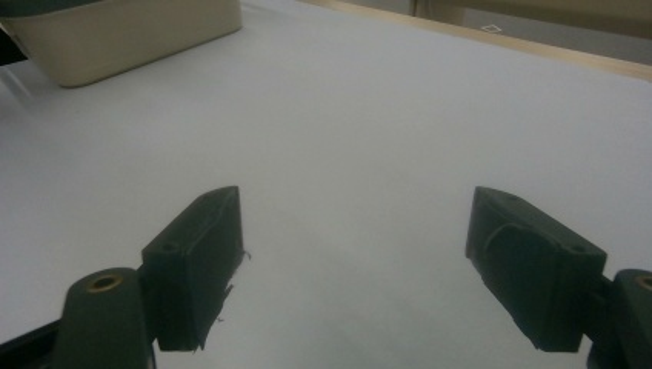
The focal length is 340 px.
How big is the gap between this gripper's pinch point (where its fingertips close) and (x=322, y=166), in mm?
142

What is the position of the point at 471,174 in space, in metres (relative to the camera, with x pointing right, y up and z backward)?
(0.104, 0.007, -0.238)

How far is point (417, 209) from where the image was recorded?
217 millimetres

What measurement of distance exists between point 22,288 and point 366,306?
193 millimetres

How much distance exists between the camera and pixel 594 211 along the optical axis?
0.209 m

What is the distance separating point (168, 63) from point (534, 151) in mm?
396

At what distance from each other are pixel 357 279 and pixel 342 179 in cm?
8.1

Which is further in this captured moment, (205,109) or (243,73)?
(243,73)

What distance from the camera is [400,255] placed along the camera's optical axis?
192mm

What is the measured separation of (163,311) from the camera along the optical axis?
67mm

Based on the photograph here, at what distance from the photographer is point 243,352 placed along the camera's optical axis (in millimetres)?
158

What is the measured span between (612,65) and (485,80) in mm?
197

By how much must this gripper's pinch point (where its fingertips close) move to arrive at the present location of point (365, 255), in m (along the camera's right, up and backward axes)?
(0.014, -0.035, -0.081)

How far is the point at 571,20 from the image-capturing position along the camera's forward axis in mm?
1342

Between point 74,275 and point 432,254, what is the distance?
0.208 meters

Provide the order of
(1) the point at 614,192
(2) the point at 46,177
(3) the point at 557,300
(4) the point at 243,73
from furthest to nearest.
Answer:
(4) the point at 243,73
(2) the point at 46,177
(1) the point at 614,192
(3) the point at 557,300

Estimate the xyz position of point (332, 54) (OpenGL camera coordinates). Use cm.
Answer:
(0.9, 15.5, -39.7)

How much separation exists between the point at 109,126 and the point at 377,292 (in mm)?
283

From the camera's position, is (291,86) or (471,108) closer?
(471,108)

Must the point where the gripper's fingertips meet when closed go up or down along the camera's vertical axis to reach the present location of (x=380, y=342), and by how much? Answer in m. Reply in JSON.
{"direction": "down", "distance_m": 0.068}

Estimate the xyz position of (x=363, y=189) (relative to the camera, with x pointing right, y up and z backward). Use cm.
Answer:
(2.6, -0.4, -23.3)

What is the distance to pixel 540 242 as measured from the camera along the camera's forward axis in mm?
68

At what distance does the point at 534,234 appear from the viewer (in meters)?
0.070

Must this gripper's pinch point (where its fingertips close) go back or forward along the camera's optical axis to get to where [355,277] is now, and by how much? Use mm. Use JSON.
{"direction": "forward", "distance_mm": 72}

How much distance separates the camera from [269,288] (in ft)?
0.596

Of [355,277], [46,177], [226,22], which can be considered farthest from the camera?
[226,22]

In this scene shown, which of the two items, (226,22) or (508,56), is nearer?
(508,56)
